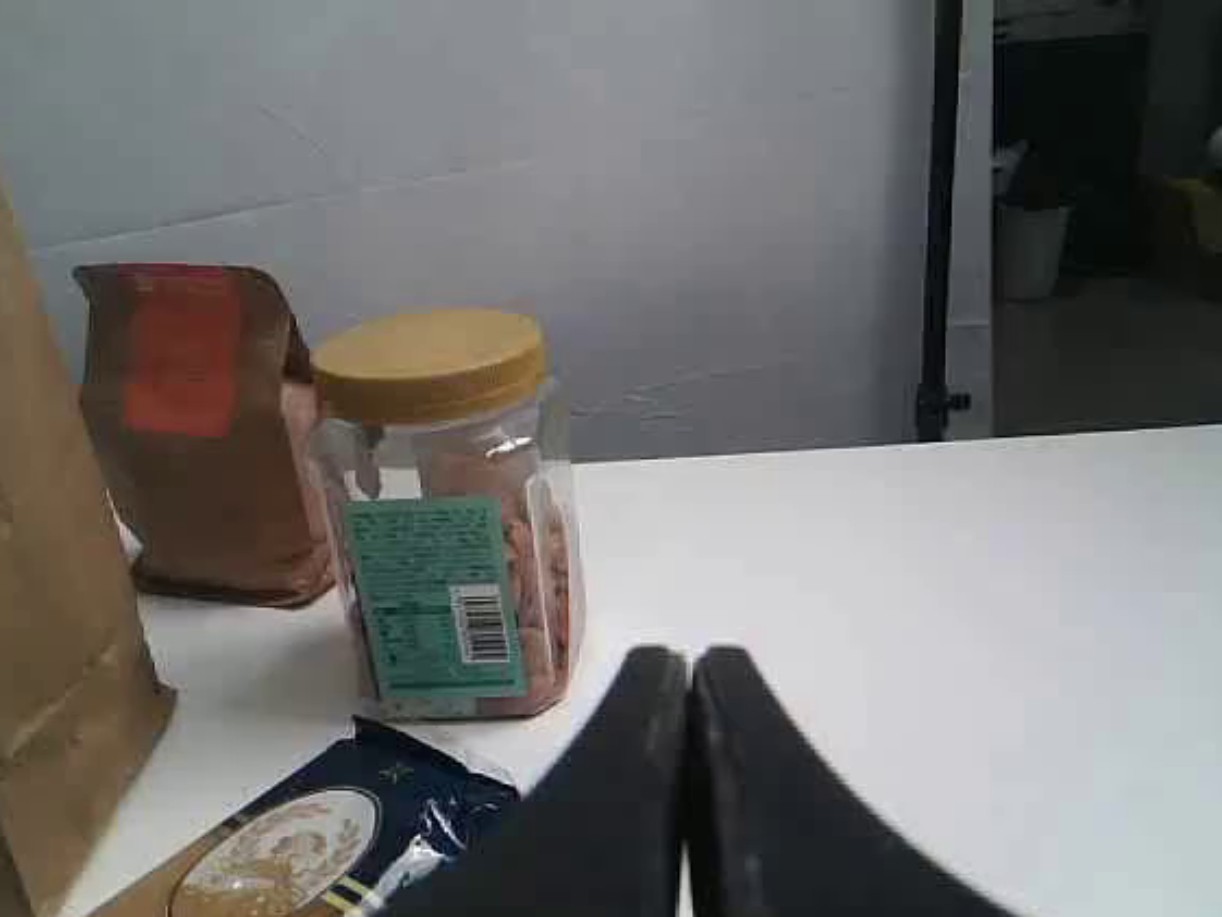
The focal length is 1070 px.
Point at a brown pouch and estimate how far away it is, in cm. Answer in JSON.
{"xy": [199, 425], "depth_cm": 55.7}
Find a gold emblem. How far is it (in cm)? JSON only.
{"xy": [273, 874], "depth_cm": 36.3}
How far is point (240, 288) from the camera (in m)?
0.539
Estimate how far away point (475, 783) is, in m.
0.407
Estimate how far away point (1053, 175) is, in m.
3.551
